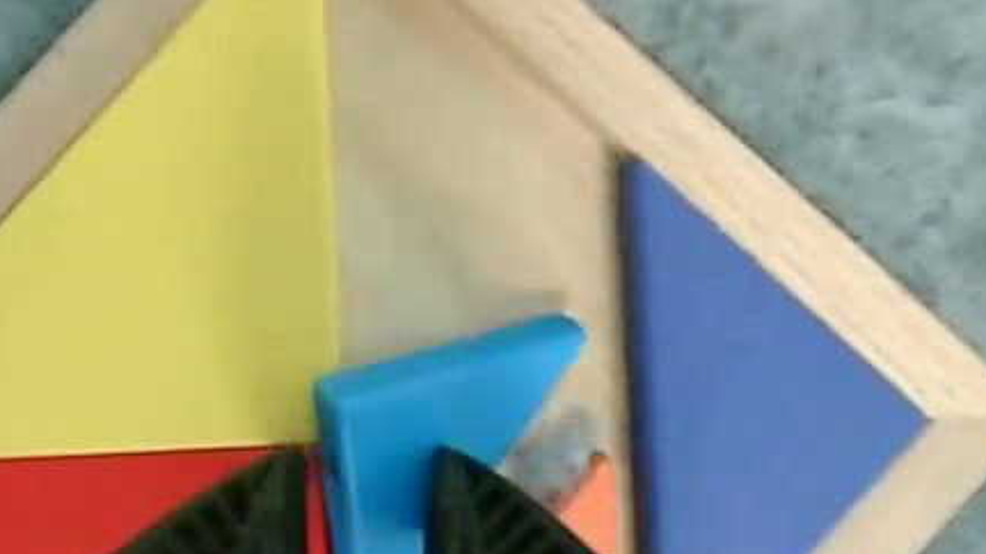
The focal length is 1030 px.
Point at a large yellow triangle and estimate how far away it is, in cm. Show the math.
Pixel: (133, 294)
Opposite edges: (46, 173), (313, 417)
Size in the image = √((313 − 46)² + (417 − 173)²) = 362 px
Physical size ≈ 4.5 cm
Distance from the camera = focal length × physical size / size in the image = 1030 × 4.5 / 362 = 12.8 cm
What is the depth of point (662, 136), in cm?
12.8
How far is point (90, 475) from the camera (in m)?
0.126
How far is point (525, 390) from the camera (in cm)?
12.8
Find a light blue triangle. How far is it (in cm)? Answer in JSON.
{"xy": [428, 406], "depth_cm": 12.1}
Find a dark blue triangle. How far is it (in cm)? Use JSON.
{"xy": [737, 406], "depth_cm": 12.7}
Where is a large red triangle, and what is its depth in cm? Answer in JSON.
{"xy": [19, 532], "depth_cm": 12.5}
